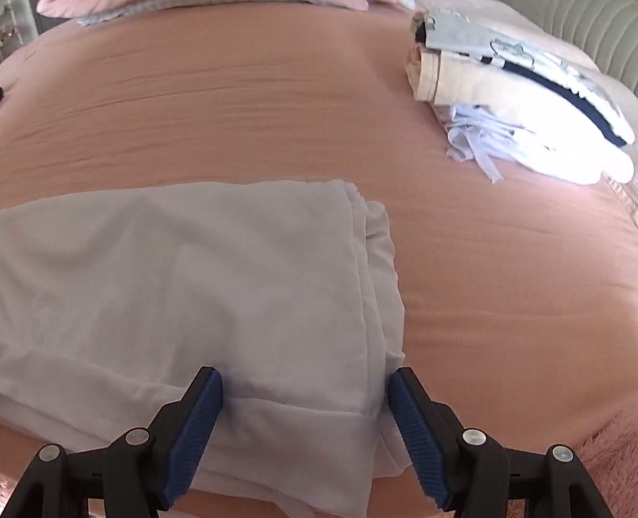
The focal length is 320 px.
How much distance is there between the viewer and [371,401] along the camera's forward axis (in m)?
0.109

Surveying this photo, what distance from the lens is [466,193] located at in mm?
235

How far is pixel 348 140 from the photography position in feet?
0.846

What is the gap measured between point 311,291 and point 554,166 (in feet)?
0.931

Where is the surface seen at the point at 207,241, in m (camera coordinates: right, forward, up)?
(-0.052, 0.145, 0.009)

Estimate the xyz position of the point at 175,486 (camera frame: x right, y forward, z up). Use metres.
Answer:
(-0.034, 0.056, -0.053)

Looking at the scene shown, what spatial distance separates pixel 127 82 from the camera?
323 millimetres

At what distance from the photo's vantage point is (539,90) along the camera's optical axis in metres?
0.201

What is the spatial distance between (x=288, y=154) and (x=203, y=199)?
4.11 inches

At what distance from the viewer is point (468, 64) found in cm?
21.0

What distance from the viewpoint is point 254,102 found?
11.25 inches

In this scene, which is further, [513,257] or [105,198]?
[513,257]

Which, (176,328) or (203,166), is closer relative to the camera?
(176,328)

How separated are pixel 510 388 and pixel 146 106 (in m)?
0.401

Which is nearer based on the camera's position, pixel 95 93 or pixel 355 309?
pixel 355 309

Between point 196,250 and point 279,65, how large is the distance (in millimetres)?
301

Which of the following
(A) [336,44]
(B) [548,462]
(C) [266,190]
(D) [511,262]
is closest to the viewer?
(B) [548,462]

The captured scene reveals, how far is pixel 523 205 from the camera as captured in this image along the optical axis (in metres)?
0.236

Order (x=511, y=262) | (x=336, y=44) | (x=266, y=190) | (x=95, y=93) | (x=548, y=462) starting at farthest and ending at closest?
1. (x=336, y=44)
2. (x=95, y=93)
3. (x=511, y=262)
4. (x=266, y=190)
5. (x=548, y=462)

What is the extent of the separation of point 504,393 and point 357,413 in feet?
0.345

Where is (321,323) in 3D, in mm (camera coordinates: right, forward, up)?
(1, 125, -25)

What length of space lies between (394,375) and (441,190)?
169mm

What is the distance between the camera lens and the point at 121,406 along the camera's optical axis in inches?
4.29
